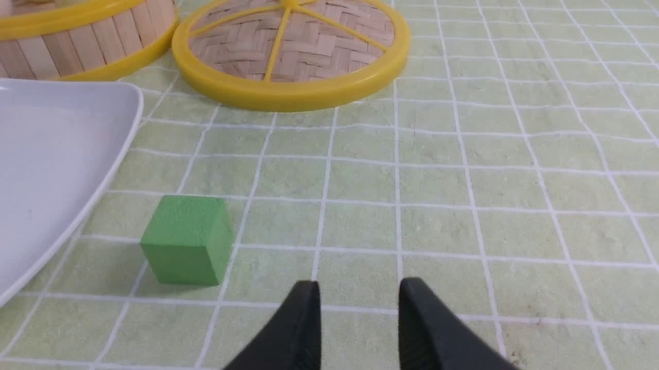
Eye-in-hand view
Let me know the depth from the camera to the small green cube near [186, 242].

0.236 m

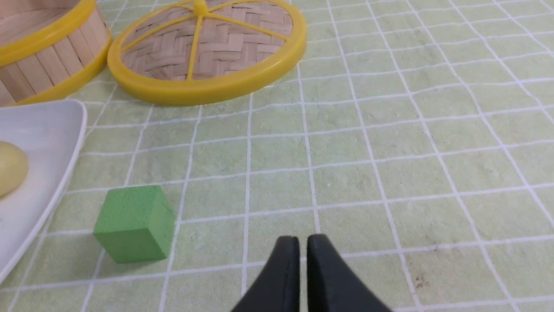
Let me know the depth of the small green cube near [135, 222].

0.237 m

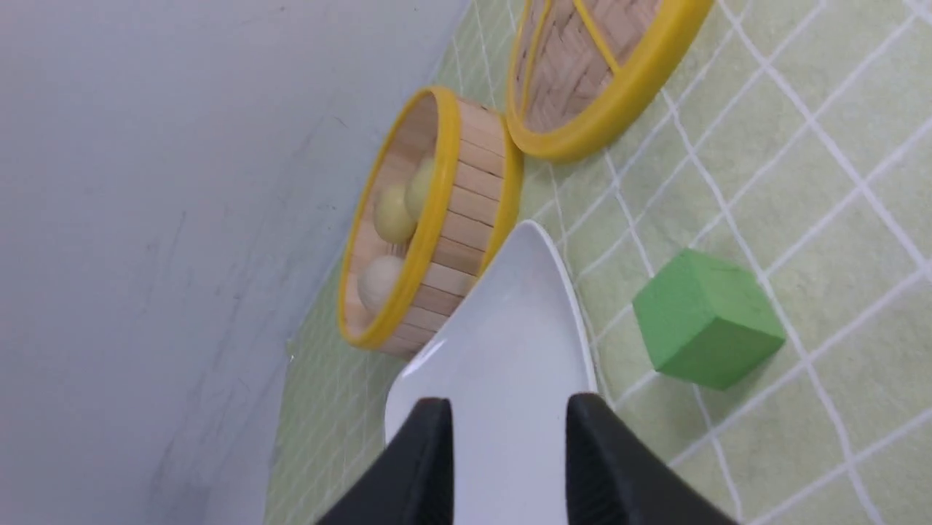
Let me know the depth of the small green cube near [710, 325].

0.230 m

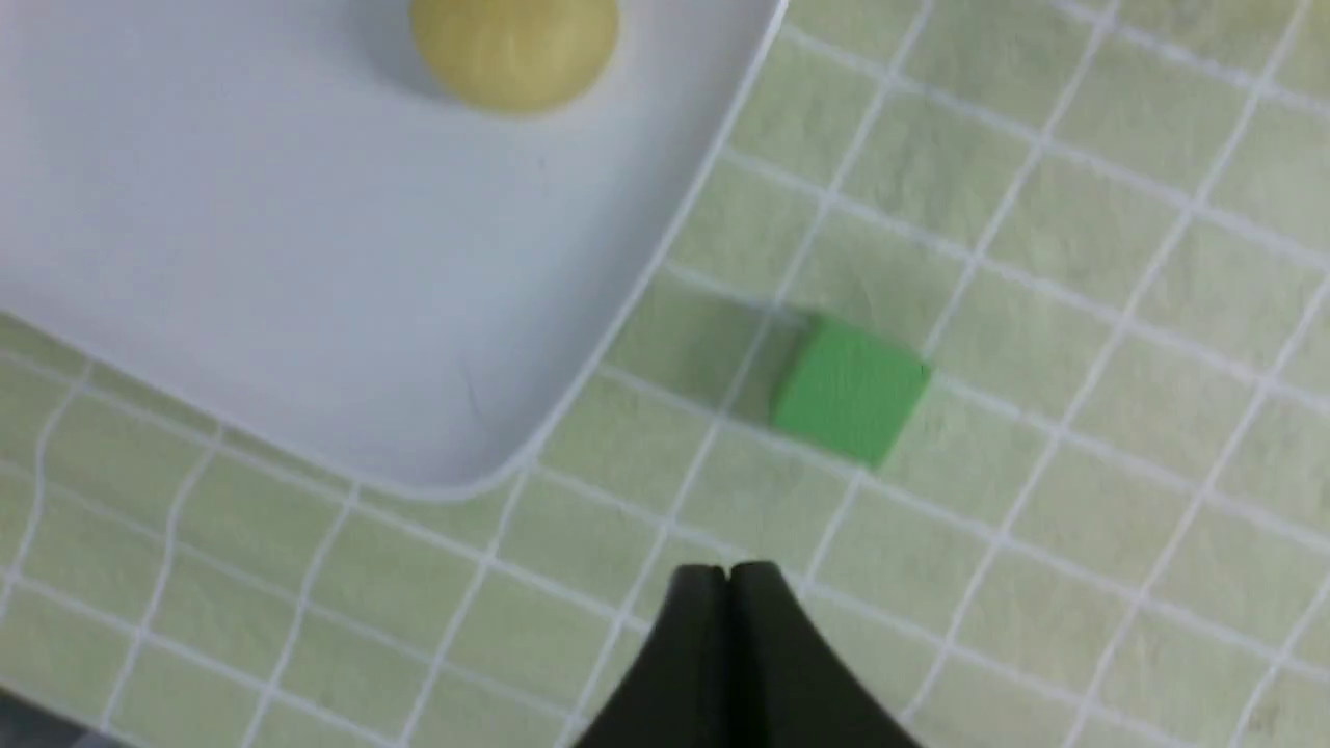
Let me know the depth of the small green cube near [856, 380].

0.262 m

